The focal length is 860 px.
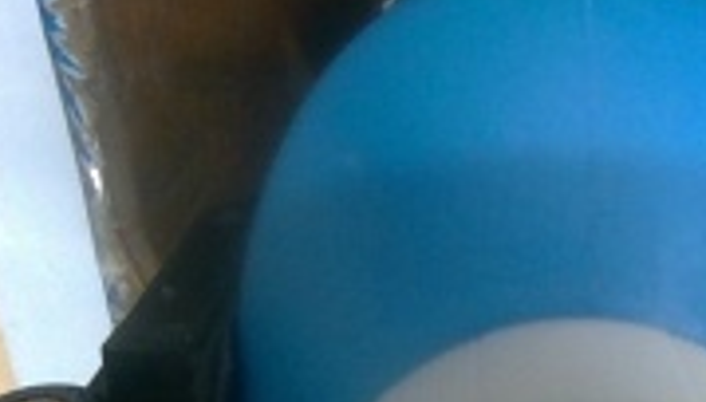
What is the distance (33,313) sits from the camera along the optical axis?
0.299 m

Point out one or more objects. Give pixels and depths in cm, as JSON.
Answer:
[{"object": "blue bulb", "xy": [562, 258], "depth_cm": 6.5}]

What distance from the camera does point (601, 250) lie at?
65 mm

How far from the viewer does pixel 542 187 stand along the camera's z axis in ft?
0.214

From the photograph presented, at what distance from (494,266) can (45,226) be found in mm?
245

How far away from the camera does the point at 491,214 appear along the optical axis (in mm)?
66

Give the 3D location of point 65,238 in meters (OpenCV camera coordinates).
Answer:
(-0.092, 0.012, 0.286)

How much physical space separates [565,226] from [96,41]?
0.163 ft

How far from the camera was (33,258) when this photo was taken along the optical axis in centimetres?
29.1

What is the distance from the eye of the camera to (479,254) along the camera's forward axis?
66 mm

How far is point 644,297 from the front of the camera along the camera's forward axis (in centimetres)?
6.5

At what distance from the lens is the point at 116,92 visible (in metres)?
0.089

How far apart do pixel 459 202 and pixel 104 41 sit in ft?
0.137

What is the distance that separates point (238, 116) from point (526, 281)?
0.183ft

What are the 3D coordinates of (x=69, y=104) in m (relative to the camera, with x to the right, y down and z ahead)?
(-0.028, -0.010, 0.087)
